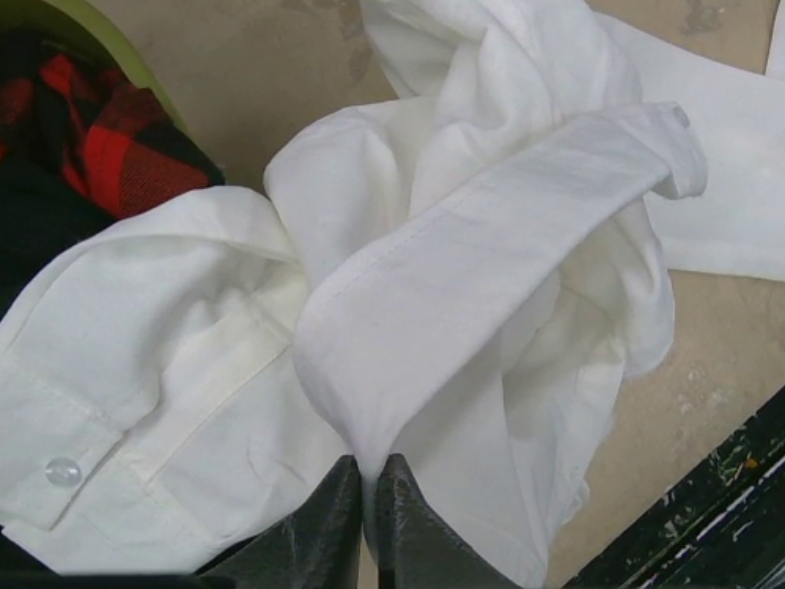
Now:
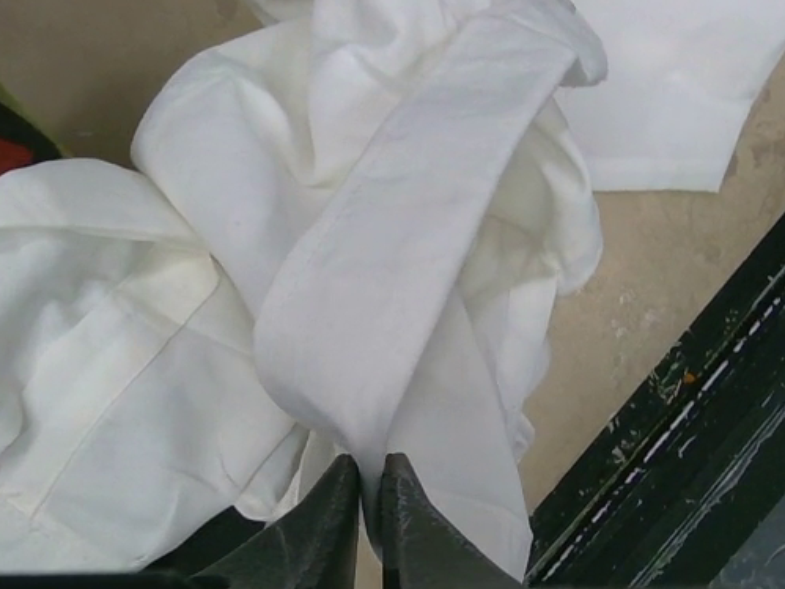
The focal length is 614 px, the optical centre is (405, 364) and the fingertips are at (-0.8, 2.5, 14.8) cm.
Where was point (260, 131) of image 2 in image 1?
[372, 173]
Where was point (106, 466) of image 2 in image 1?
[216, 449]
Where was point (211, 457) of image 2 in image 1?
[305, 454]
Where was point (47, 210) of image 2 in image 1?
[214, 225]
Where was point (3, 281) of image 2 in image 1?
[170, 278]
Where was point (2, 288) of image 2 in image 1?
[167, 284]
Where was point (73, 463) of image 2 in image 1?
[190, 441]
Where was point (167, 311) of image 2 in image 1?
[285, 322]
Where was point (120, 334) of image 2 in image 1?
[248, 336]
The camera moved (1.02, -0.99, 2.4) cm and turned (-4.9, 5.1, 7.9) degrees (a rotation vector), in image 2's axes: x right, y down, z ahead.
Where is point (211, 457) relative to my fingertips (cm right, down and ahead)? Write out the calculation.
Same point in image 1: (305, 454)
Lens distortion: small
Corrected for the turn = (305, 454) rotated by (4.9, -5.1, -7.9) degrees = (259, 419)
Shift in x = 259 - 211 = 48 px
Pixels from centre = 259 - 405 = -146 px
Depth = (focal length * move right - pixels from centre * move ahead) / shift = (614 * 1.02 - (-146) * 2.4) / 48 = (626.28 - (-350.4)) / 48 = 976.68 / 48 = 20.3 cm
Right of the camera = (x - centre x) * depth / focal length = (211 - 405) * 20.3 / 614 = -6.4 cm
Down from the camera = (y - centre y) * depth / focal length = (457 - 364) * 20.3 / 614 = 3.1 cm
Offset = (right, down, depth) - fingertips = (-6.4, 3.1, 20.3) - (-0.8, 2.5, 14.8) = (-5.6, 0.6, 5.5) cm
Between the fingers? no
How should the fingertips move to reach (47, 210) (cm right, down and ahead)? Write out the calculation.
Same point in image 1: (214, 225)
Lens distortion: small
Corrected for the turn = (214, 225) rotated by (4.9, -5.1, -7.9) degrees = (125, 196)
Shift in x = 125 - 47 = 78 px
Pixels from centre = 125 - 405 = -280 px
Depth = (focal length * move right - pixels from centre * move ahead) / shift = (614 * 1.02 - (-280) * 2.4) / 78 = (626.28 - (-672)) / 78 = 1298.28 / 78 = 16.6 cm
Right of the camera ~ -9.8 cm
Down from the camera ~ -4.2 cm
Offset = (right, down, depth) - fingertips = (-9.8, -4.2, 16.6) - (-0.8, 2.5, 14.8) = (-9.0, -6.7, 1.8) cm
Between the fingers? no
